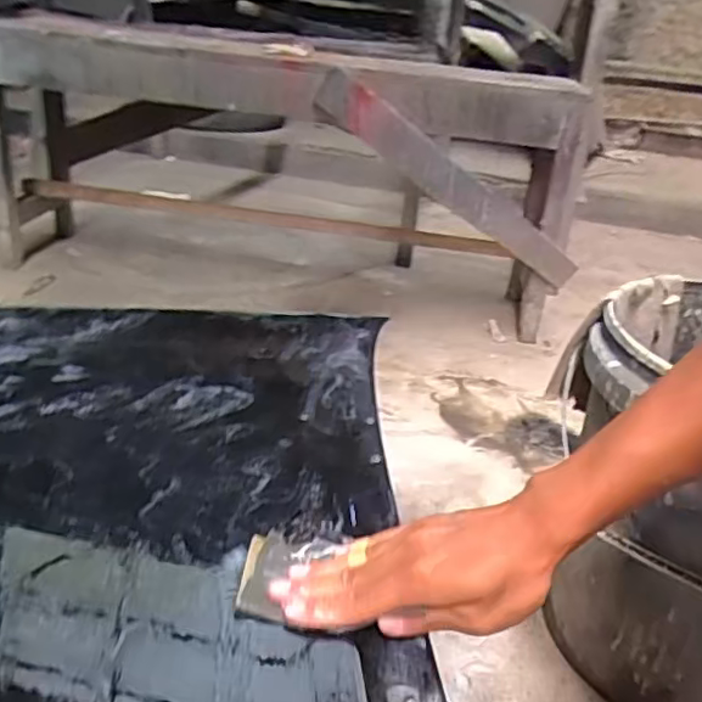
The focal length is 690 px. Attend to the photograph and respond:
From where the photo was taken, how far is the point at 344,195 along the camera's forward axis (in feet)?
8.583

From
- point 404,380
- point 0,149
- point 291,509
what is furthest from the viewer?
point 0,149

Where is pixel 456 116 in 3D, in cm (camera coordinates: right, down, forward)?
(19.7, -43.5, 128.0)

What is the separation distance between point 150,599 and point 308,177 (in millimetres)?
2358

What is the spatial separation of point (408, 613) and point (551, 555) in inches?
3.56

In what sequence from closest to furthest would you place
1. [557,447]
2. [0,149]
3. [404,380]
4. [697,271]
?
[557,447] < [404,380] < [0,149] < [697,271]

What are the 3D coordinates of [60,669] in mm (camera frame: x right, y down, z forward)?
(-152, 167, 367)

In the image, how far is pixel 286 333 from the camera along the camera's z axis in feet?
2.677

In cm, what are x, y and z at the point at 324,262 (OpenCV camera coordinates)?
(-7.0, -23.4, 182.9)

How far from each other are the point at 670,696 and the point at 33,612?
562 millimetres

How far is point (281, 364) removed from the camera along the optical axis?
73.5 centimetres

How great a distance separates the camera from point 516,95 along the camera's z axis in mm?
1270

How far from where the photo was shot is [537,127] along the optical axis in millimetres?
1278

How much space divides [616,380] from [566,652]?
32.5 centimetres

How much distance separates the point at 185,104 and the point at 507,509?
119.9cm

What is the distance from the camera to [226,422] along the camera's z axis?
60.5 cm

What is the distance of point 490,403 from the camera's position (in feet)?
4.012

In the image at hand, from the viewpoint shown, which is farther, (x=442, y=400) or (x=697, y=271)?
(x=697, y=271)

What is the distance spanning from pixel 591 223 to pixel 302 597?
2186mm

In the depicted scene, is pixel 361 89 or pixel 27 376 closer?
pixel 27 376

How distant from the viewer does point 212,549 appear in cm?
46.0

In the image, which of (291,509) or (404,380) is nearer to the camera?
(291,509)

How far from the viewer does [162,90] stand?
135.3 cm
